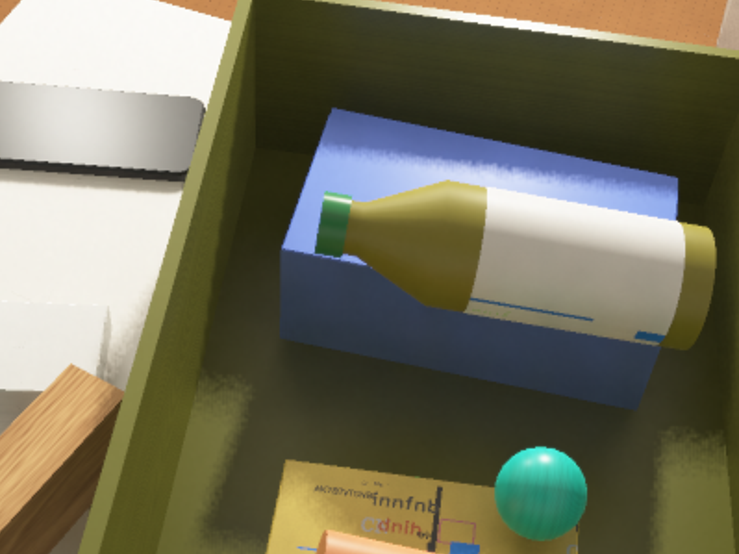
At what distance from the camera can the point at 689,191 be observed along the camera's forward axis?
2.594 feet

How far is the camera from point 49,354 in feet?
2.194

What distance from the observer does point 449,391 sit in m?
0.689

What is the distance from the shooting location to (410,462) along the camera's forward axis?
25.91 inches

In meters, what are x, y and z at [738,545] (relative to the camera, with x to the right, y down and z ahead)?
(0.186, 0.136, 0.629)

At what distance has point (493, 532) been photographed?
55.2cm

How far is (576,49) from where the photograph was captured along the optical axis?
0.719 meters

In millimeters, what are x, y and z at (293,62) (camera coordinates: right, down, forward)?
(-44, -125, 751)

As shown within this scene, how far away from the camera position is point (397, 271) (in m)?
0.591

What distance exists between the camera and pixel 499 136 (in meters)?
0.775

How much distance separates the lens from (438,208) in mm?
582
